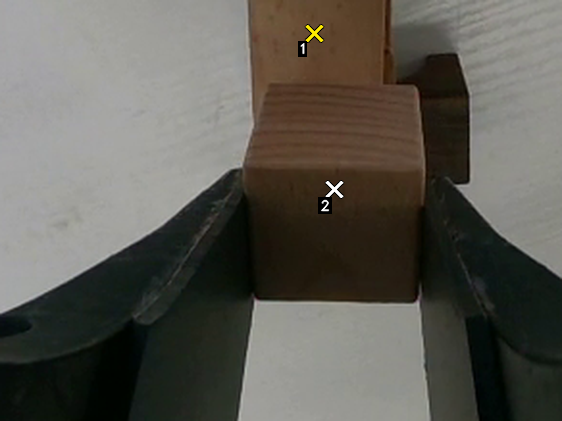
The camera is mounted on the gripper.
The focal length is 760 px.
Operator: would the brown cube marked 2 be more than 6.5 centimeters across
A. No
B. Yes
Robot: A.
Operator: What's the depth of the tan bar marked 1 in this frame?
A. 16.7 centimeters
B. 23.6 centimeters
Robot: A.
